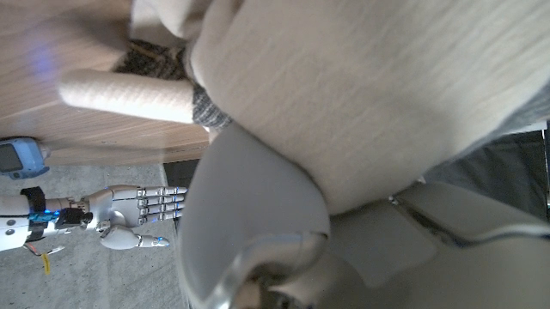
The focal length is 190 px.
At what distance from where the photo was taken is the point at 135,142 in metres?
0.45

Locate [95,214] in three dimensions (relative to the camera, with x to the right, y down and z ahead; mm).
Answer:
(-353, 90, 373)

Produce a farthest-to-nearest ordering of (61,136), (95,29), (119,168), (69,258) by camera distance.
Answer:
(119,168) > (69,258) > (61,136) > (95,29)

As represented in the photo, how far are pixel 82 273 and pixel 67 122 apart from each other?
2.646 ft

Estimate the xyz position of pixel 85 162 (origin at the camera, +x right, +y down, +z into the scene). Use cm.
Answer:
(-71.4, -0.5, 71.4)

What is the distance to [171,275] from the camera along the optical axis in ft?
3.71

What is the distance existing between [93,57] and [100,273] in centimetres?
102.9

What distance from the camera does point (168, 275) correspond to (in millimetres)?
1106

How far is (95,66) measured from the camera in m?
0.15

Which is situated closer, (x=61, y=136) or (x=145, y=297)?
(x=61, y=136)

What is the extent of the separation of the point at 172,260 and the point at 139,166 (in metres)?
0.55

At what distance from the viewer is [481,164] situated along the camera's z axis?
0.66 metres

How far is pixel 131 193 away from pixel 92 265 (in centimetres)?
64.1

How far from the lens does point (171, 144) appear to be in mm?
509

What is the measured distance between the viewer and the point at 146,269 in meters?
0.99

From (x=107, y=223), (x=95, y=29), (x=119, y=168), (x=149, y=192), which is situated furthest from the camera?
(x=119, y=168)

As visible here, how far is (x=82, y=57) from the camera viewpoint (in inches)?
5.33

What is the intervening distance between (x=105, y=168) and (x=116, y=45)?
102.6cm

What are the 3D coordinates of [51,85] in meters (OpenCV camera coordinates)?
(-0.198, -0.064, 0.169)

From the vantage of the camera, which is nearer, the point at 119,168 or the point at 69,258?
the point at 69,258

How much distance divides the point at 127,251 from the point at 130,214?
691 millimetres

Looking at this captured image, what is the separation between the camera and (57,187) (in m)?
0.73
